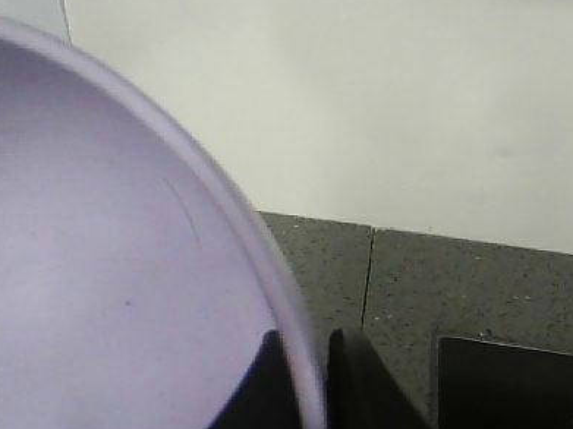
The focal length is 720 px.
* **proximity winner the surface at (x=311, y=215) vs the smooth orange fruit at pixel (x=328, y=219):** Not in this picture
